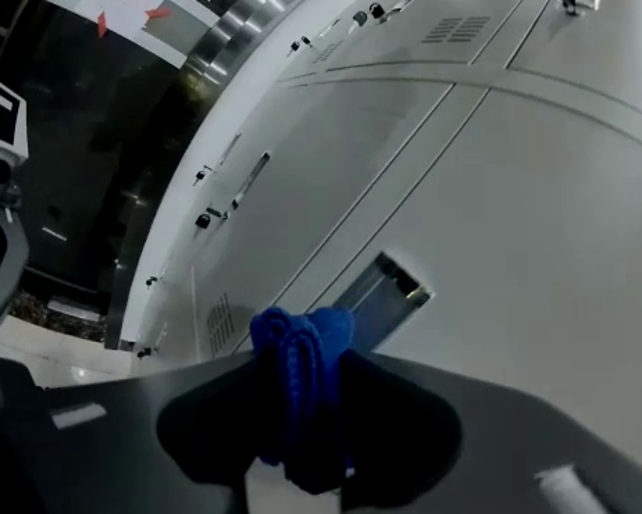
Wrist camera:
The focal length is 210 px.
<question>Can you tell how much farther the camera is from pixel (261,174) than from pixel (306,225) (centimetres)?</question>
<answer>roughly 10.6 centimetres</answer>
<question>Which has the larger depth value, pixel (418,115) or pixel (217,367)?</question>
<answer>pixel (418,115)</answer>
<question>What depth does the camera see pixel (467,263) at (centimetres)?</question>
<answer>roughly 9.3 centimetres</answer>
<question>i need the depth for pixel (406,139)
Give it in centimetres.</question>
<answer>roughly 14.0 centimetres</answer>
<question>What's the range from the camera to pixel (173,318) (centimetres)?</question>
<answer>roughly 37.9 centimetres</answer>
